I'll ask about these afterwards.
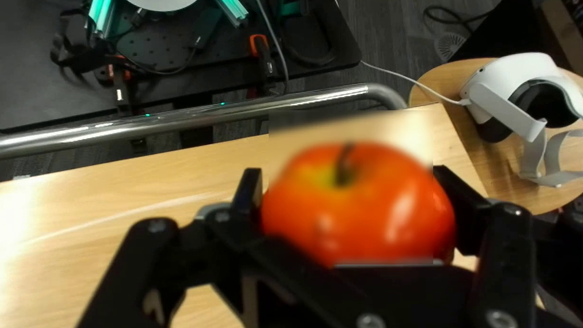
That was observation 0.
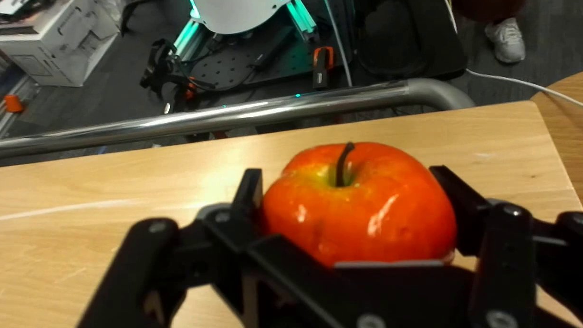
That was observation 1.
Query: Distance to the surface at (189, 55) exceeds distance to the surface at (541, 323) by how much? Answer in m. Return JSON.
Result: {"answer_m": 0.552}
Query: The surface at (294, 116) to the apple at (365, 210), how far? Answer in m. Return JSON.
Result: {"answer_m": 0.268}
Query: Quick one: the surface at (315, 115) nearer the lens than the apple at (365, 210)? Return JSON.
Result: {"answer": false}
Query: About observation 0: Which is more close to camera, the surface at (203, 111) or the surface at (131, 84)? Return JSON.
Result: {"answer": "surface at (203, 111)"}
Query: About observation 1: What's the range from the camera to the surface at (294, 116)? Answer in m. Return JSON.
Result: {"answer_m": 0.381}
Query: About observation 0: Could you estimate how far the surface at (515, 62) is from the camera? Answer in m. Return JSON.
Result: {"answer_m": 0.530}
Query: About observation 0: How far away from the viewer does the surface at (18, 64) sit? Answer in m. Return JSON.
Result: {"answer_m": 0.519}
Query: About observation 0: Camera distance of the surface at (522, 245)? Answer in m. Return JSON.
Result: {"answer_m": 0.094}
